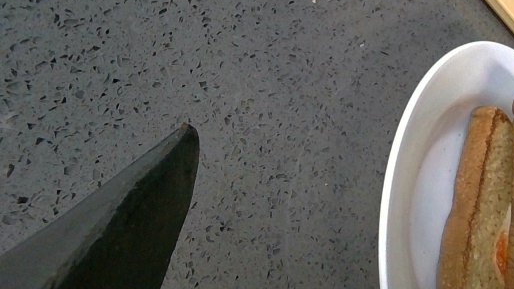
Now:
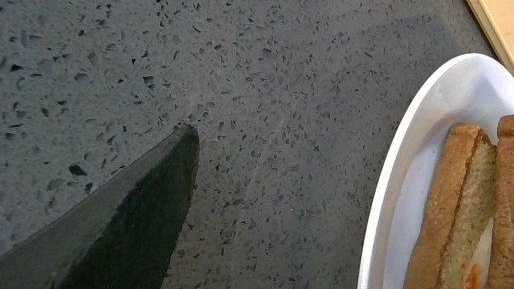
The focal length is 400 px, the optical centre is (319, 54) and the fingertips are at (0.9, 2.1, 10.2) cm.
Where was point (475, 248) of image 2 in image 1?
[504, 217]
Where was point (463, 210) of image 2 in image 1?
[488, 183]
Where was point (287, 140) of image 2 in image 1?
[317, 127]
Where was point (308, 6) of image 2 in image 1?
[324, 17]
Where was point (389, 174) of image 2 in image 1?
[397, 151]
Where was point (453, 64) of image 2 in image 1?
[458, 52]
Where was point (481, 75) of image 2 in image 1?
[492, 60]
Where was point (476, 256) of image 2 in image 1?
[504, 224]
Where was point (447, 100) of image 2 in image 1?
[458, 84]
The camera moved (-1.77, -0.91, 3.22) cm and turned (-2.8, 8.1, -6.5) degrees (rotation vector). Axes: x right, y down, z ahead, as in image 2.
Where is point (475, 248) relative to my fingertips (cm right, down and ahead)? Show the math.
Same point in image 1: (504, 217)
Lens distortion: small
Without the rotation = (504, 217) rotated by (2.8, -8.1, 6.5) degrees = (420, 203)
Disparity in x = 420 - 475 = -55 px
Pixels from centre = 420 - 319 = 101 px
Depth = (focal length · move right - pixels from centre · move ahead) / disparity = (400 · (-1.77) - 101 · 3.22) / (-55) = (-708 - 325.22) / (-55) = -1033.22 / (-55) = 18.8 cm
Right of the camera ≈ 7.4 cm
Down from the camera ≈ 9.2 cm
Offset = (right, down, depth) - fingertips = (7.4, 9.2, 18.8) - (0.9, 2.1, 10.2) = (6.5, 7.1, 8.6) cm
Is that point where the fingertips would close? no
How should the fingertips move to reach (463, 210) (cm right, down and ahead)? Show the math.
Same point in image 1: (488, 183)
Lens distortion: small
Without the rotation = (488, 183) rotated by (2.8, -8.1, 6.5) degrees = (409, 171)
Disparity in x = 409 - 463 = -54 px
Pixels from centre = 409 - 319 = 90 px
Depth = (focal length · move right - pixels from centre · move ahead) / disparity = (400 · (-1.77) - 90 · 3.22) / (-54) = (-708 - 289.8) / (-54) = -997.8 / (-54) = 18.5 cm
Right of the camera = (x - centre x) · depth / focal length = (463 - 319) · 18.5 / 400 = 6.7 cm
Down from the camera = (y - centre y) · depth / focal length = (210 - 54) · 18.5 / 400 = 7.2 cm
Offset = (right, down, depth) - fingertips = (6.7, 7.2, 18.5) - (0.9, 2.1, 10.2) = (5.8, 5.1, 8.3) cm
Is that point where the fingertips would close? no
